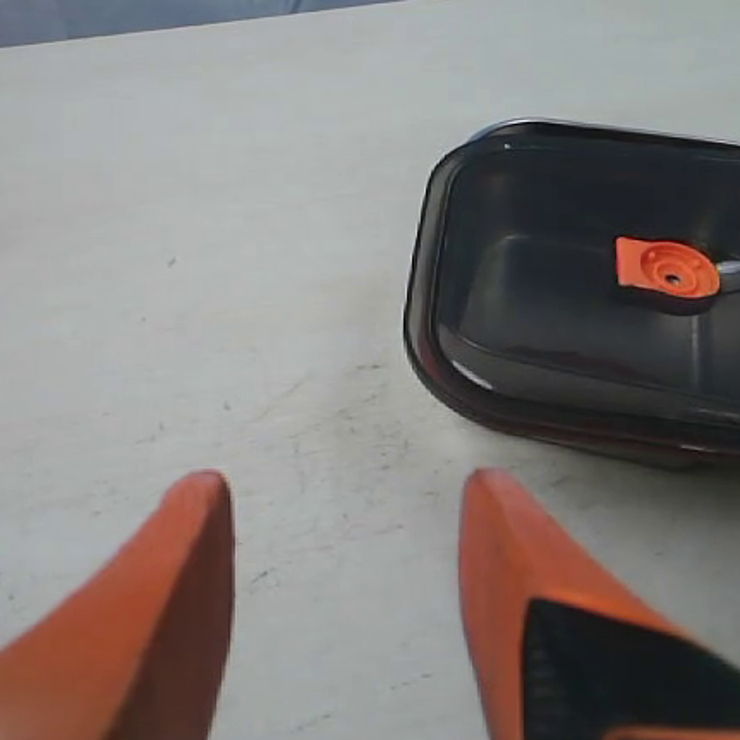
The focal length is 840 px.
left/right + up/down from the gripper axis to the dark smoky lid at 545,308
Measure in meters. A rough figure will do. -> 0.10 m to the right; 0.07 m down
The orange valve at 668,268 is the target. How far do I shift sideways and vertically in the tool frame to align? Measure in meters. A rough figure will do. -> 0.15 m to the right; 0.05 m down
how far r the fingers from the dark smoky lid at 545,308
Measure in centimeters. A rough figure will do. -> 30 cm
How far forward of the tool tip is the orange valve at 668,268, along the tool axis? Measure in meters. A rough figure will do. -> 0.27 m
